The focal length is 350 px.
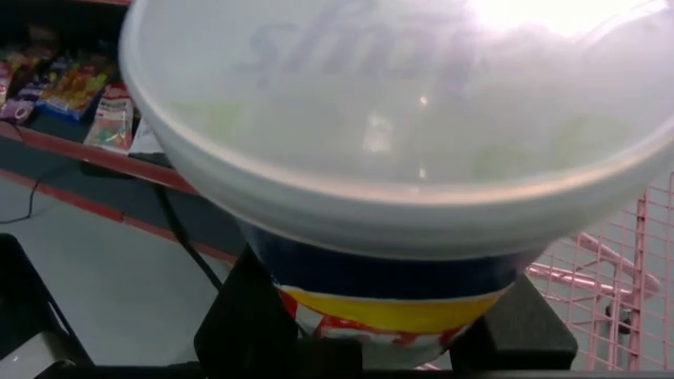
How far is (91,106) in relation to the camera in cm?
77.7

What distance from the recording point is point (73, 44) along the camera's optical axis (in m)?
0.94

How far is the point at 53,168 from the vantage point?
1.29m

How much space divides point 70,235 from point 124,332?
458 millimetres

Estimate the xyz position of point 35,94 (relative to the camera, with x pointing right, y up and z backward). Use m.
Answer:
(-0.735, 0.235, -0.848)

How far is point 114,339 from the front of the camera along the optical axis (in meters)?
1.03

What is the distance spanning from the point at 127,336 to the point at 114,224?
39.2 cm

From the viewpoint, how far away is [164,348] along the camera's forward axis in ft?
3.24

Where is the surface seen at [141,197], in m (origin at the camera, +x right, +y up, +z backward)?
(-0.640, -0.026, -1.145)

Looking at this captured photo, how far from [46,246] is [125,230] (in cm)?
32.3

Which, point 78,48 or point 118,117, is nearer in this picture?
point 118,117

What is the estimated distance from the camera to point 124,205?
45.06 inches

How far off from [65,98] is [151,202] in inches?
16.60

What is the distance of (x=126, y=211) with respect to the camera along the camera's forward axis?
1.13 meters

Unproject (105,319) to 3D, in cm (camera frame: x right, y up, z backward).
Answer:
(-70.4, -40.0, -106.1)

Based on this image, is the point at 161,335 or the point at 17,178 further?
the point at 17,178

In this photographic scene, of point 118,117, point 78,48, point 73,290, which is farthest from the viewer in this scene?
point 73,290

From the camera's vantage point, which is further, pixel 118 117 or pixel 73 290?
pixel 73 290

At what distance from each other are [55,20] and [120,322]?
34.04 inches

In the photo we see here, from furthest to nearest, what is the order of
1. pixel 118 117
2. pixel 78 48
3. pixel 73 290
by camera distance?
pixel 73 290 > pixel 78 48 > pixel 118 117

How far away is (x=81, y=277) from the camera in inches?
45.00

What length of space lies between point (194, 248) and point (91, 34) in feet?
2.09

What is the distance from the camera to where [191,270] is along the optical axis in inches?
41.85
